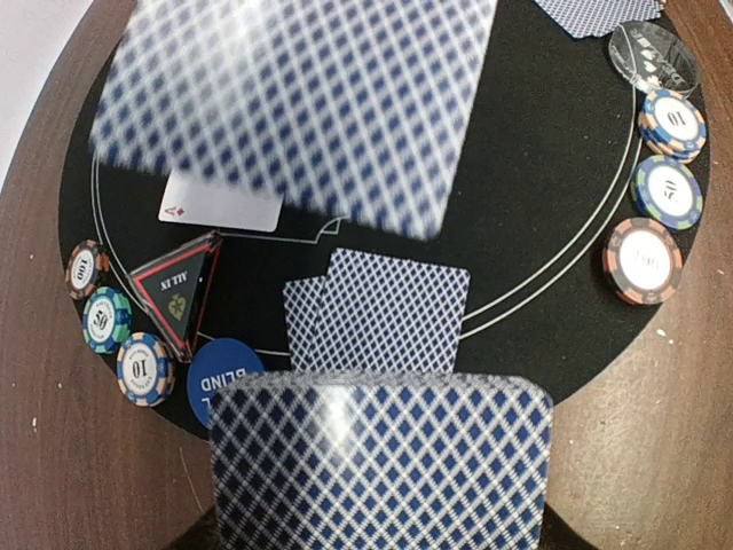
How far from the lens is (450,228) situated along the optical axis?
0.560ft

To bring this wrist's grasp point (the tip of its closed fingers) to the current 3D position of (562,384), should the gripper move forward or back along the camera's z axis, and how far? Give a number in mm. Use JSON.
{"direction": "forward", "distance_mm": 55}

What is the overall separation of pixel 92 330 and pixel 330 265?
15.8cm

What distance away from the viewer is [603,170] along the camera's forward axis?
0.161 m

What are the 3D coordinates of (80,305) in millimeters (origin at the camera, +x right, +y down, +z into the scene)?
(-199, 12, 207)

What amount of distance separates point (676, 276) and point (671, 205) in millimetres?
37

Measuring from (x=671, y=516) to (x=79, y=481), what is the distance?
356 millimetres

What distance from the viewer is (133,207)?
21.4 cm

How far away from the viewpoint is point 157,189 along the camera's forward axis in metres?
0.212

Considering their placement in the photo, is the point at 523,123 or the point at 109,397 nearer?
the point at 523,123

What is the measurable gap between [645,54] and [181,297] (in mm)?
300

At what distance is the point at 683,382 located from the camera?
0.452ft

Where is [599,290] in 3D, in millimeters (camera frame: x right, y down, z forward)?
(99, 2, 152)

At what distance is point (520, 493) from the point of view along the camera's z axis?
0.197 feet

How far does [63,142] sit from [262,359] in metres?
0.302

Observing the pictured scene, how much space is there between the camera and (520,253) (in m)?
0.162

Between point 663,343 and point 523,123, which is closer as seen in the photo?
point 663,343

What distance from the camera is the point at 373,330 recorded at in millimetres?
166

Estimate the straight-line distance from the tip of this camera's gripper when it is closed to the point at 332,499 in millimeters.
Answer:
41

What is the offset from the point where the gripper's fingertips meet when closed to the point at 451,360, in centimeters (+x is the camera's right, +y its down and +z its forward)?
(3.0, -2.2, 6.3)

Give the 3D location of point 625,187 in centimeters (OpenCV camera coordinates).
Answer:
(12.2, -4.9, 15.7)

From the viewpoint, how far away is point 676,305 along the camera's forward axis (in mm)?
145

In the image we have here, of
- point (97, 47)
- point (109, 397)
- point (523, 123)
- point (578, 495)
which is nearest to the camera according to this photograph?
point (578, 495)

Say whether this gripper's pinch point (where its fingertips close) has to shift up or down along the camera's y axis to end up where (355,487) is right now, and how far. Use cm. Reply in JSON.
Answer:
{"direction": "up", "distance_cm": 2.0}

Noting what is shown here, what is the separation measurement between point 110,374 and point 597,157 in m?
0.302

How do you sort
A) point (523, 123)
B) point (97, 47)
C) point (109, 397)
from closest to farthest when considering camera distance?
1. point (523, 123)
2. point (109, 397)
3. point (97, 47)
